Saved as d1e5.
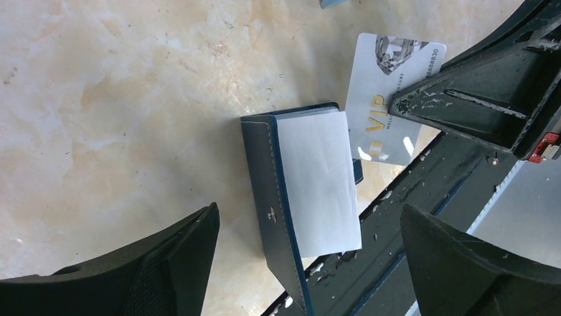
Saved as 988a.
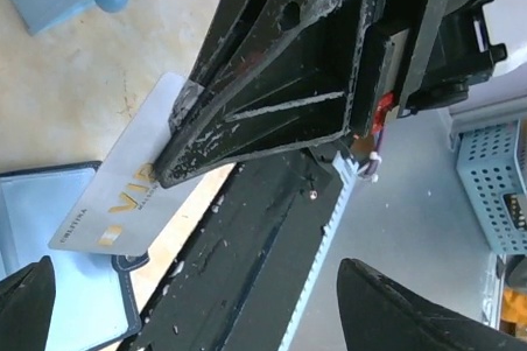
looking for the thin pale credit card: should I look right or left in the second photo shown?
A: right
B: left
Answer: B: left
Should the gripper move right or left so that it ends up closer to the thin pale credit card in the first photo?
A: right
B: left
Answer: A: right
